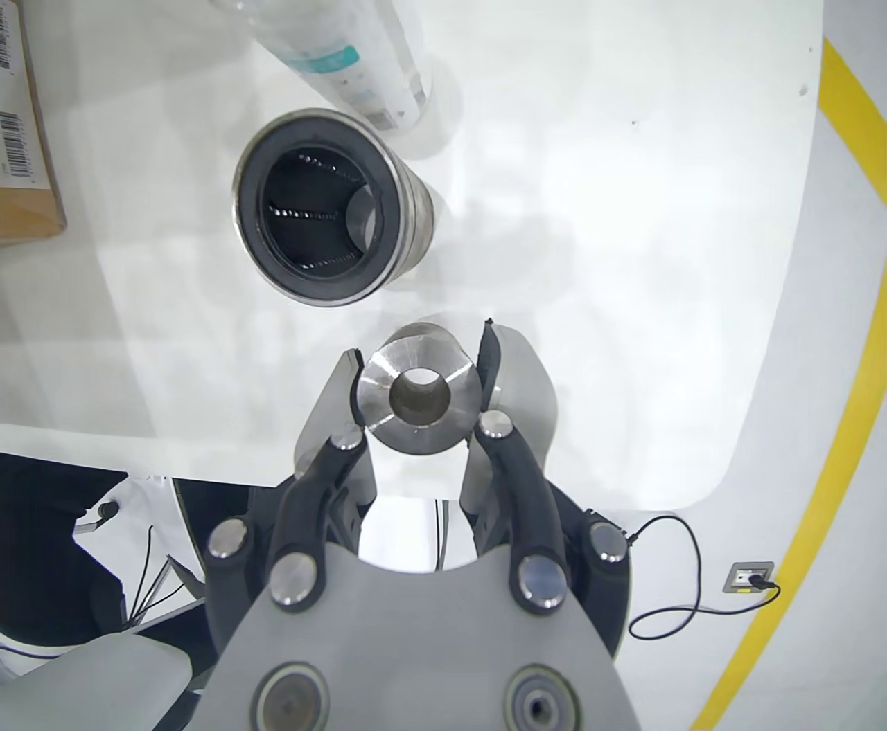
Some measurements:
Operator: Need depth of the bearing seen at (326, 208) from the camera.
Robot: Approximately 13.5 cm.
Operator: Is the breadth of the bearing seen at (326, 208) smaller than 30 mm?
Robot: No.
